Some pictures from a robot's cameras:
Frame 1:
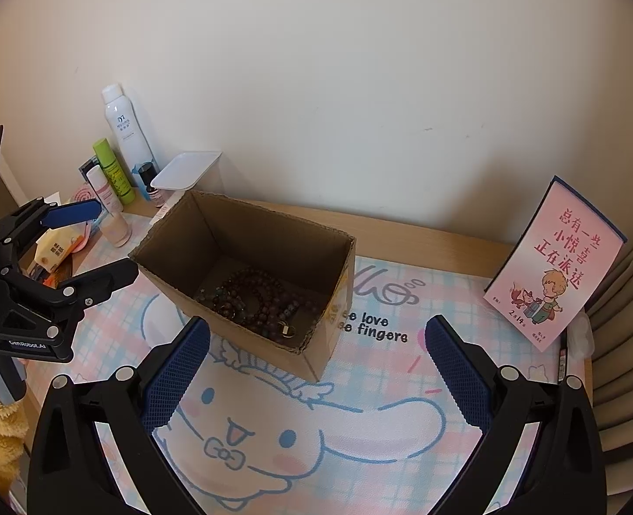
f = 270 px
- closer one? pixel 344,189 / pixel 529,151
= pixel 529,151
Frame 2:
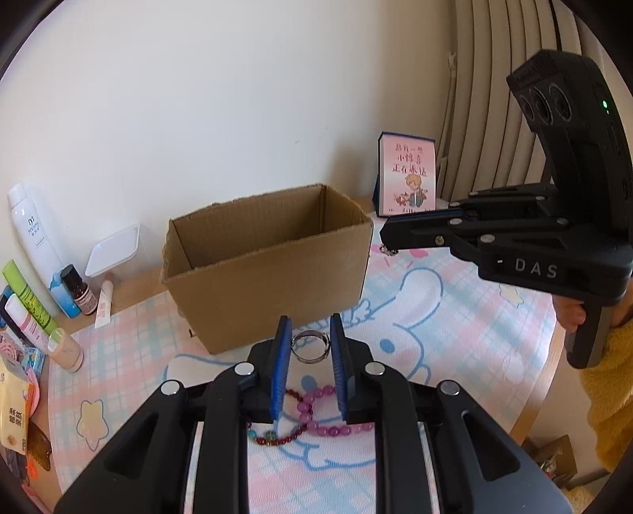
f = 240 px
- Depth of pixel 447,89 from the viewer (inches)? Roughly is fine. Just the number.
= 19
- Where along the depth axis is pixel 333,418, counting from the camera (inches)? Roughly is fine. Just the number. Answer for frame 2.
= 7
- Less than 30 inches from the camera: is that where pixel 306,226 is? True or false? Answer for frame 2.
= true
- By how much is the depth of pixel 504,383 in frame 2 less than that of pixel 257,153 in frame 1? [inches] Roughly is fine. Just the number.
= 7
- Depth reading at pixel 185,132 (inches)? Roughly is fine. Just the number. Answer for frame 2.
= 11
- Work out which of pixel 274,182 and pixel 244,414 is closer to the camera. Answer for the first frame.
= pixel 244,414
